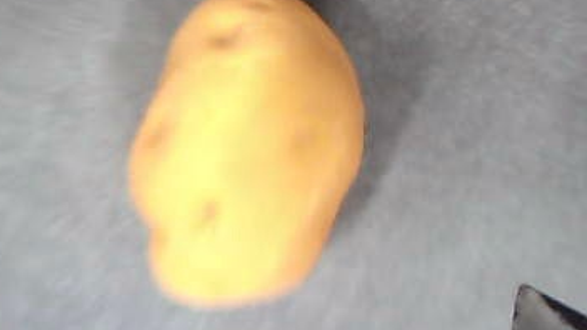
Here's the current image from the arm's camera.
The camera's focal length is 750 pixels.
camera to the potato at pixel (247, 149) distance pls approx. 0.199 m
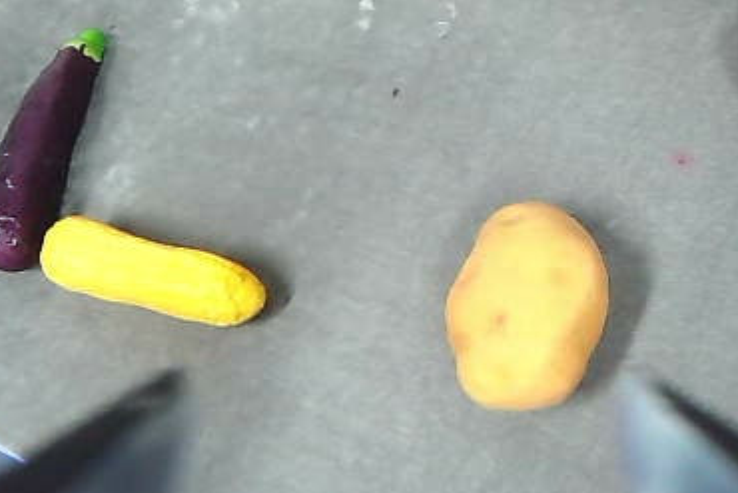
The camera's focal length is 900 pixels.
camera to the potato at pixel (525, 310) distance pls approx. 0.359 m
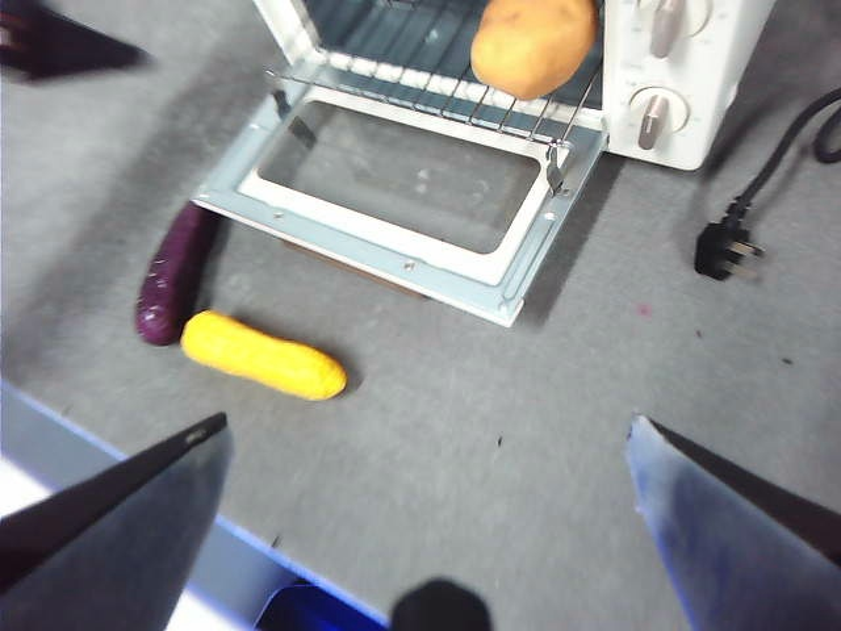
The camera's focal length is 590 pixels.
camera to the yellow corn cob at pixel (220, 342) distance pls approx. 0.432 m
